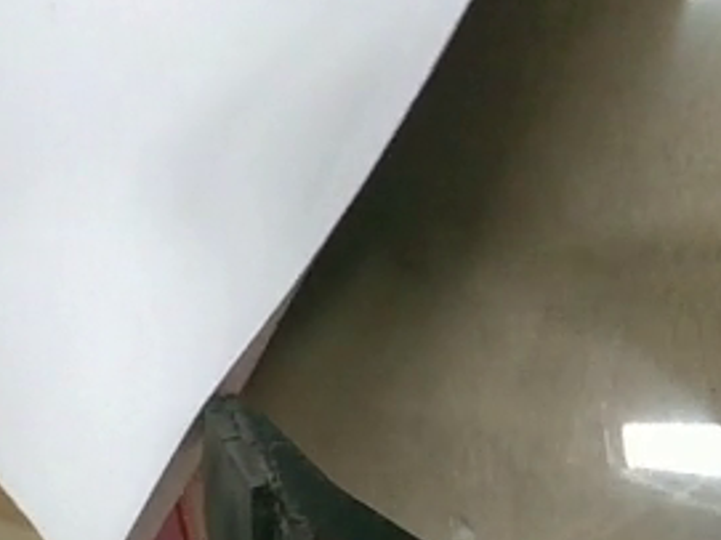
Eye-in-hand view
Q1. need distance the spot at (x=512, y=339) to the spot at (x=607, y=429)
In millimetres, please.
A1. I get 17 millimetres.

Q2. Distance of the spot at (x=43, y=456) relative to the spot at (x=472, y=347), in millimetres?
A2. That's roughly 137 millimetres.

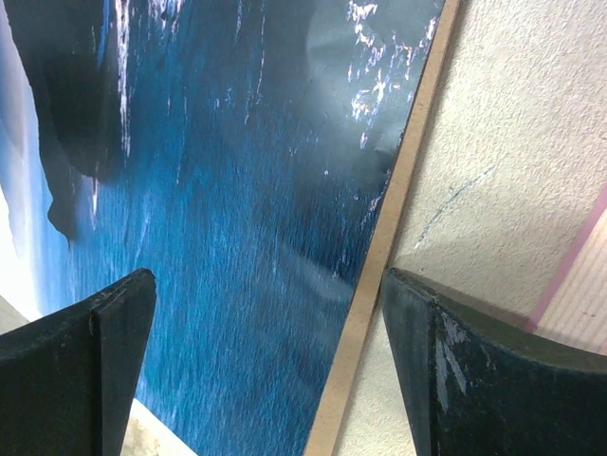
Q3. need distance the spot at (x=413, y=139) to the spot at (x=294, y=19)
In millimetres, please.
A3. I get 60 millimetres.

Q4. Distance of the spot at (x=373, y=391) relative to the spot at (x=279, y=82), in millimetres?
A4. That's roughly 129 millimetres.

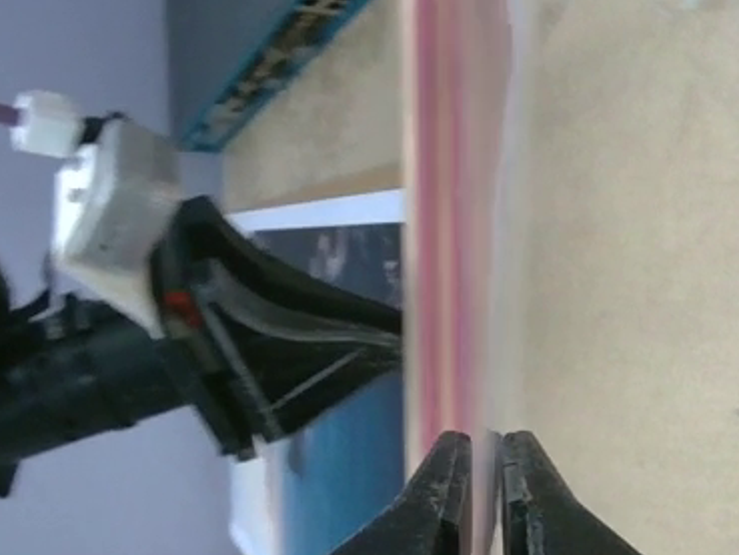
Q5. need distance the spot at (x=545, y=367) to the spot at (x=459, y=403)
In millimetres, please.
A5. I get 81 millimetres.

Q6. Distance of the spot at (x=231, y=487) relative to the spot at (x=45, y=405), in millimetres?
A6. That's roughly 498 millimetres.

